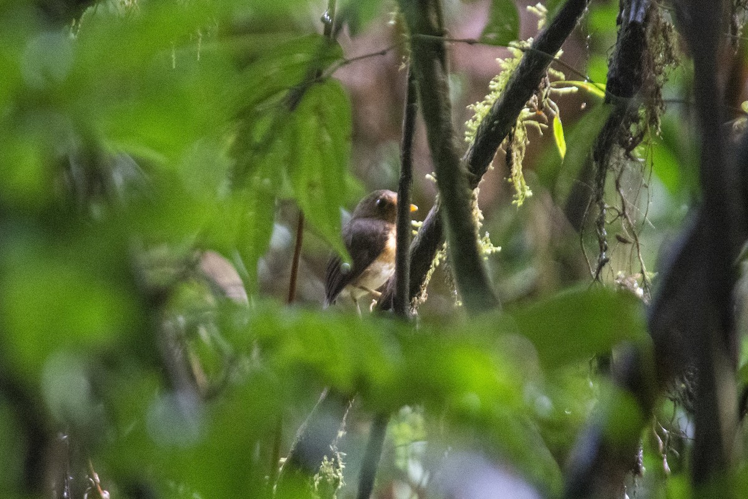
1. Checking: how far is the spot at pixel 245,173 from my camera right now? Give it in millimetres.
Roughly 448mm from the viewpoint.
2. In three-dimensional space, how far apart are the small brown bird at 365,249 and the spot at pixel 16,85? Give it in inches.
It's about 20.5in.
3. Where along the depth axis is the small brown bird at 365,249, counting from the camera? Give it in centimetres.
About 87.5cm.
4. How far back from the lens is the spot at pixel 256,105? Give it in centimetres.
The camera is 45.2cm from the spot at pixel 256,105.
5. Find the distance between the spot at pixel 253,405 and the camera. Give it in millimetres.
372mm.
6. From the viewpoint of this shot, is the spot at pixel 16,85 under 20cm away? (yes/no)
no
